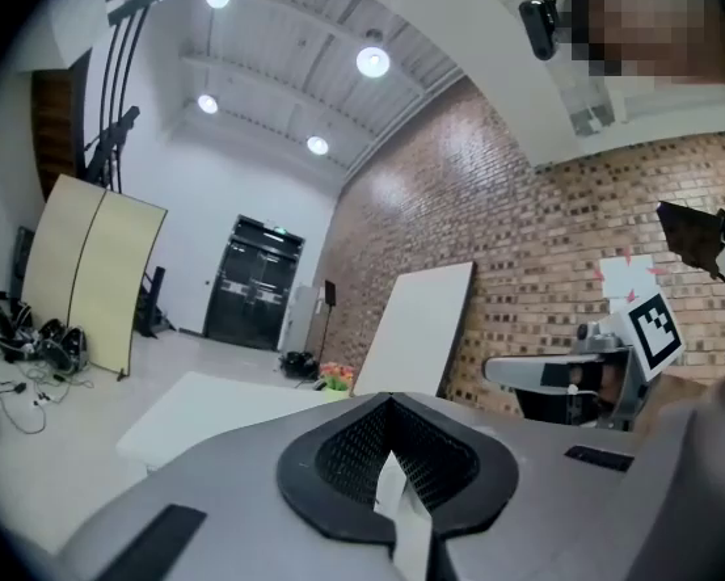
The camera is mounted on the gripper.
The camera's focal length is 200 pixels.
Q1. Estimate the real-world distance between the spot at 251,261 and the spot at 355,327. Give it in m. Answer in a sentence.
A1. Between the spot at 251,261 and the spot at 355,327, the distance is 3.980 m.

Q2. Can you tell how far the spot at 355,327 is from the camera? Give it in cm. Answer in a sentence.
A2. The range from the camera to the spot at 355,327 is 274.5 cm.

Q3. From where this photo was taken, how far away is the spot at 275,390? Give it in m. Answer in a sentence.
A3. In camera coordinates, the spot at 275,390 has a depth of 0.864 m.

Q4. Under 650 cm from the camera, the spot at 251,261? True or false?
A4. True

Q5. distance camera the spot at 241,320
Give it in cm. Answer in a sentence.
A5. Seen from the camera, the spot at 241,320 lies at a depth of 492.0 cm.

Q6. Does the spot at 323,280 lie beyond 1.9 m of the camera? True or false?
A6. True

